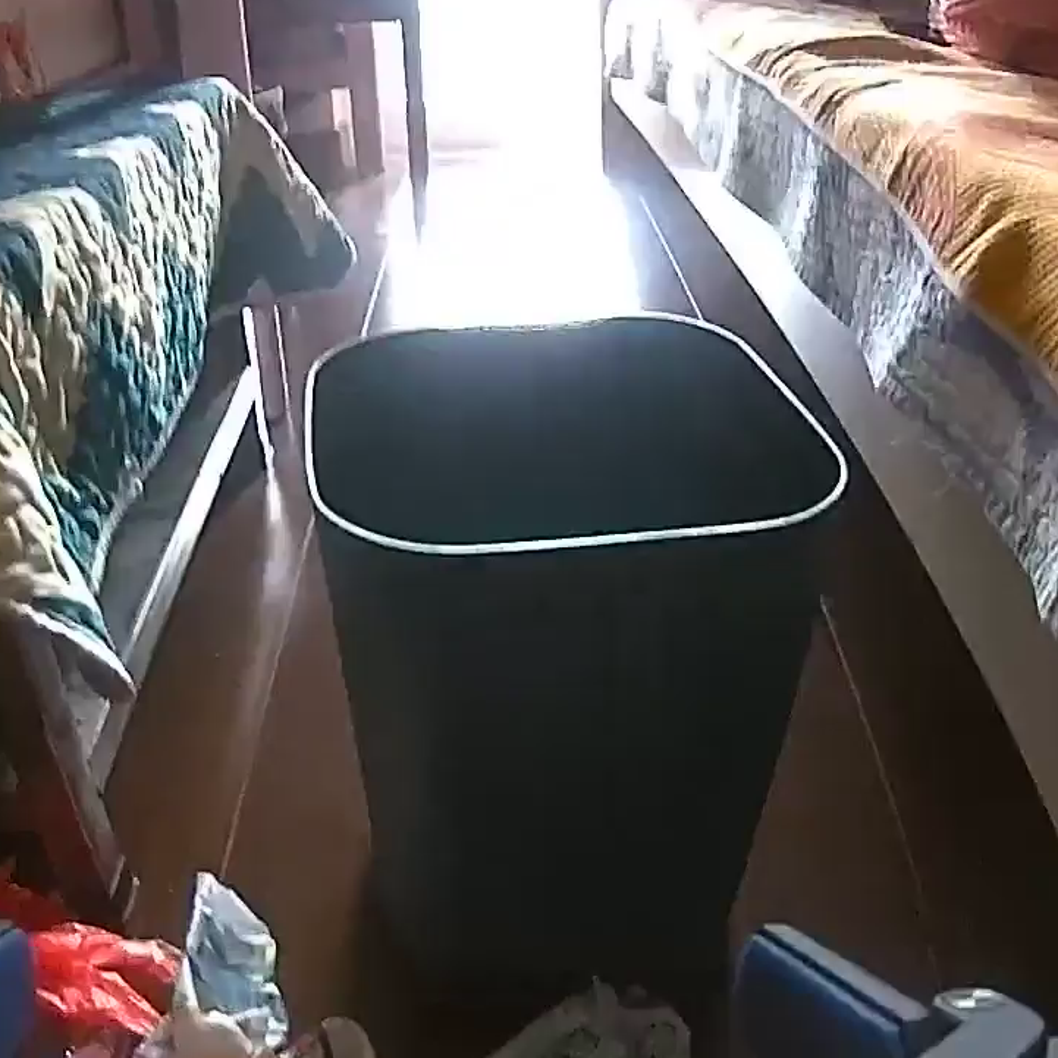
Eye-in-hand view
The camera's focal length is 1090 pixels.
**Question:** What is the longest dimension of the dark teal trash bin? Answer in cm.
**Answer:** 33.7 cm

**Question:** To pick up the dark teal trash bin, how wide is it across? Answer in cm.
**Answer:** 19.0 cm

